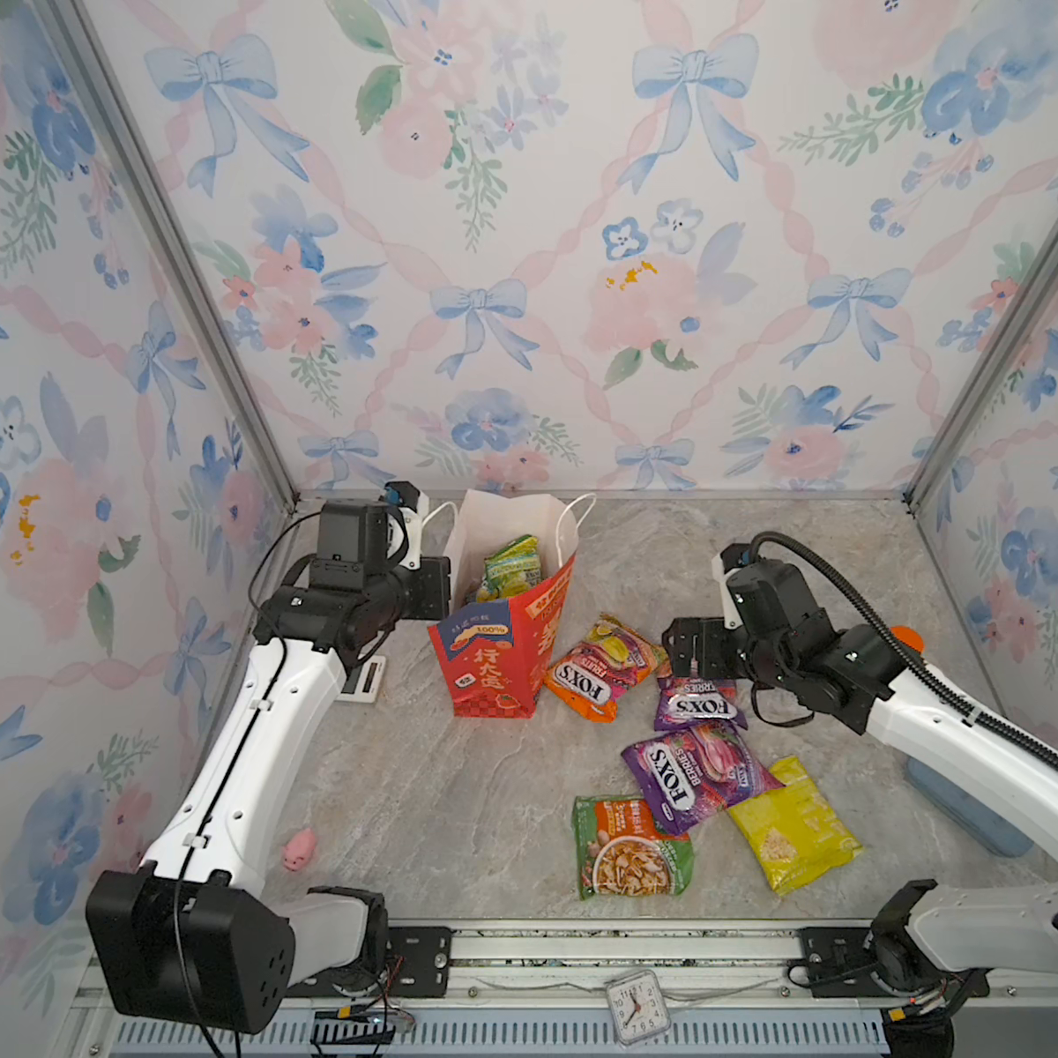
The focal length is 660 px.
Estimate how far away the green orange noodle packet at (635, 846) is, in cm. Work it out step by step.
Opposite edges: (575, 846), (695, 846)
True span ~ 15.2 cm
Span in pixels = 695 - 575 = 120 px
Depth = focal length * true span / span in pixels = 660 * 15.2 / 120 = 83.6 cm
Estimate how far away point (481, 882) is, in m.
0.812
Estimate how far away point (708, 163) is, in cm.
84.3
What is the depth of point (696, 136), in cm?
82.1
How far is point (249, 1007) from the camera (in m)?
0.406
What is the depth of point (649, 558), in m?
1.153
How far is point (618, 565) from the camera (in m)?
1.133
